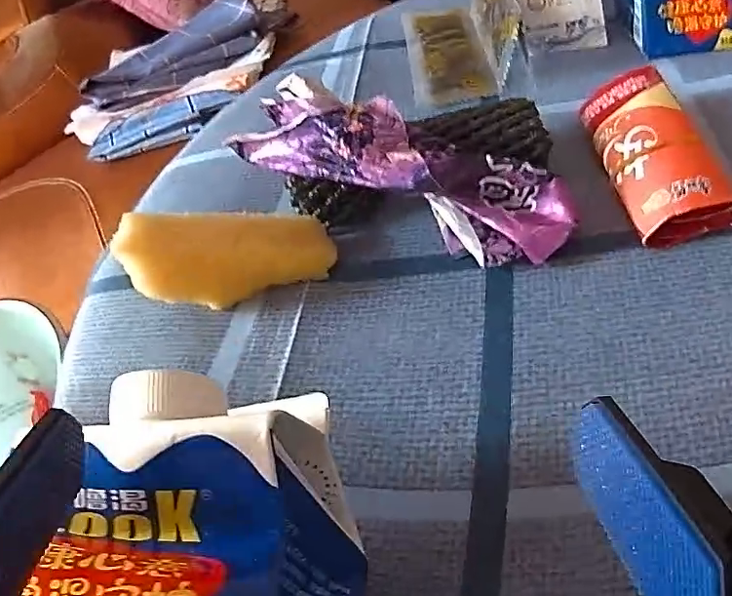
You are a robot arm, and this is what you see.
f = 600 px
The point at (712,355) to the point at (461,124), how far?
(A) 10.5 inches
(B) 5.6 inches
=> (B) 5.6 inches
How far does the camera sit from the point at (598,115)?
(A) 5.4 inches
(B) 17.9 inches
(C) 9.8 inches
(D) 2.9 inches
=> (C) 9.8 inches
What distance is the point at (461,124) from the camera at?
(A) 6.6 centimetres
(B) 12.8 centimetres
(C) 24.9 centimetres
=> (C) 24.9 centimetres
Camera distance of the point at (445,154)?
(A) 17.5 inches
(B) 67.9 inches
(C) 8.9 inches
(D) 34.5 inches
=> (C) 8.9 inches
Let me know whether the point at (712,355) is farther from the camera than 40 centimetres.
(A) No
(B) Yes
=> (A) No
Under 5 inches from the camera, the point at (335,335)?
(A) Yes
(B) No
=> (B) No
